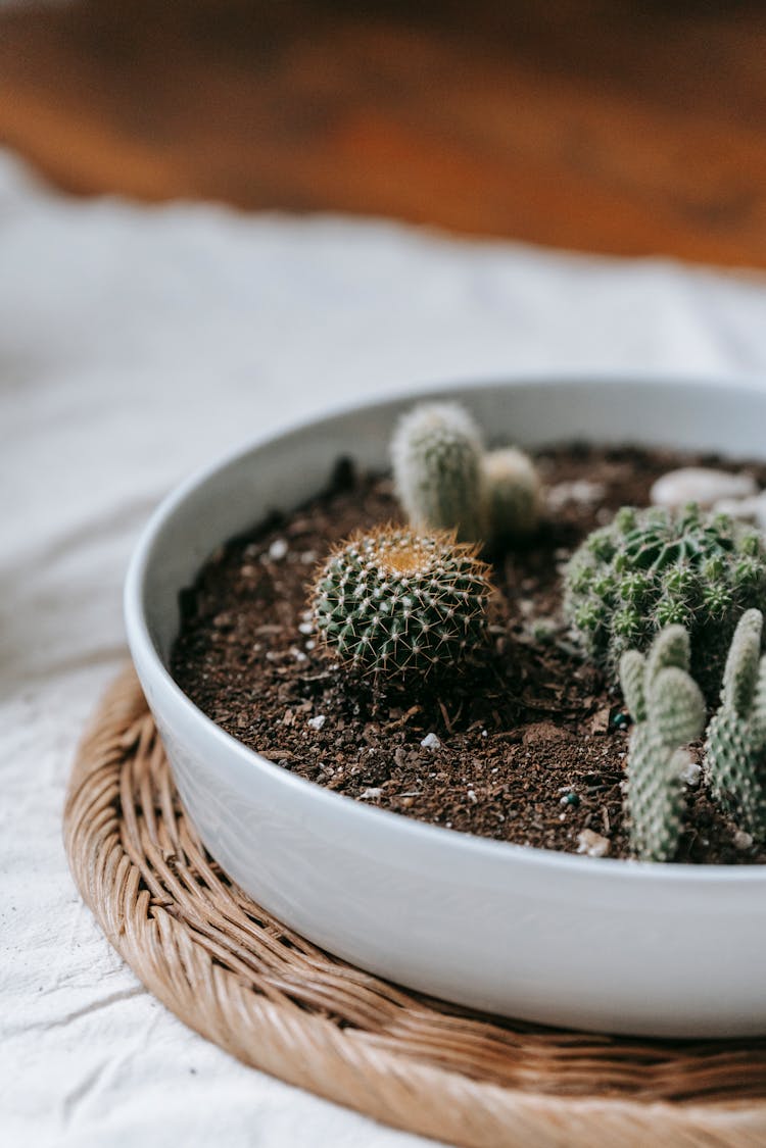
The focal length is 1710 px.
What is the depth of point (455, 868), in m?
0.376
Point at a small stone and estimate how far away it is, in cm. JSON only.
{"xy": [701, 487], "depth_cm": 54.7}
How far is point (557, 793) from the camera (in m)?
0.427
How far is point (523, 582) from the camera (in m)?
0.522
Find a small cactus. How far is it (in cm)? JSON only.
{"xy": [659, 741], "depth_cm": 38.1}
